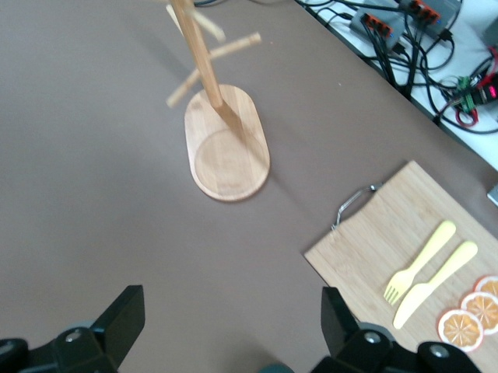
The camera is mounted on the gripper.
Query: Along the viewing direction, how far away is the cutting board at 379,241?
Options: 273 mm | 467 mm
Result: 467 mm
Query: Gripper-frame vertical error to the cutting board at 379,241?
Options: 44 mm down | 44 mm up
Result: 44 mm down
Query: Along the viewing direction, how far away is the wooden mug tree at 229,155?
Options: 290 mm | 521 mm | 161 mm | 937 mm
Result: 521 mm
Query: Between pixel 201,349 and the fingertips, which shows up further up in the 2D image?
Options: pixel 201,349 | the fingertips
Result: the fingertips
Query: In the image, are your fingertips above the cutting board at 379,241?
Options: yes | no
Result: no
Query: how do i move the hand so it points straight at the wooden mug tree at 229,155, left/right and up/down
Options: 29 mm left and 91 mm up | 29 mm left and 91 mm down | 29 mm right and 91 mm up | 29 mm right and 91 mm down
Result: 29 mm left and 91 mm up
